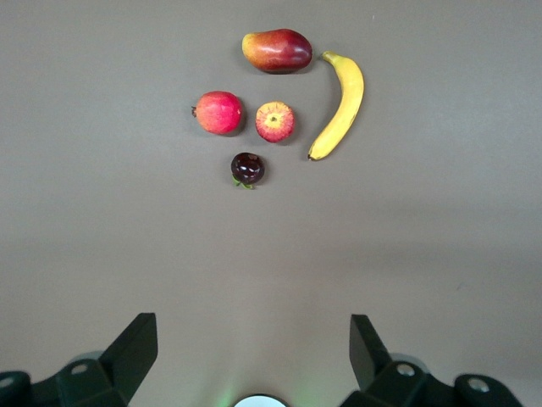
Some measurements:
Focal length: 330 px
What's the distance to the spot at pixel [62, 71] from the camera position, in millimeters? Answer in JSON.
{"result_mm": 631}
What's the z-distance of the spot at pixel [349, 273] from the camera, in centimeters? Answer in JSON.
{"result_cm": 65.1}
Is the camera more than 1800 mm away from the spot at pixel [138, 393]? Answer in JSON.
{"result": false}
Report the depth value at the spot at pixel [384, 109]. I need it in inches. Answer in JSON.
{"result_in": 23.5}
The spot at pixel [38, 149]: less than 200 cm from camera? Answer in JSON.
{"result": true}
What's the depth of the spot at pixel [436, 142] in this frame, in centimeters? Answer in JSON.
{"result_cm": 59.8}
